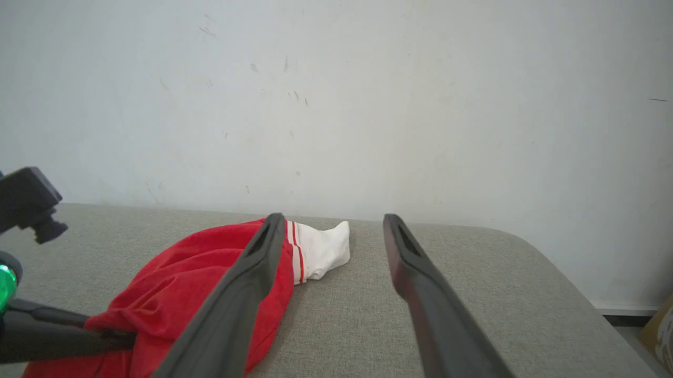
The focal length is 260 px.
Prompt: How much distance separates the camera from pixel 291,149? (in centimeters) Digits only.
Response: 55.3

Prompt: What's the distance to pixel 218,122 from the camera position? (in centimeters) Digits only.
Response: 54.5

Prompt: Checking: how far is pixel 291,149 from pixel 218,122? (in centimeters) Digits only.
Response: 16.2

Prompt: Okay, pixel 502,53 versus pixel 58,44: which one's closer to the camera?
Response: pixel 502,53

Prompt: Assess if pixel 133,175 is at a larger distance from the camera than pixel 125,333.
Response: Yes

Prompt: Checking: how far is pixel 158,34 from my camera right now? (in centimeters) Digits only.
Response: 48.3

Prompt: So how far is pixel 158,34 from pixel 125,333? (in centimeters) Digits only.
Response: 53.4

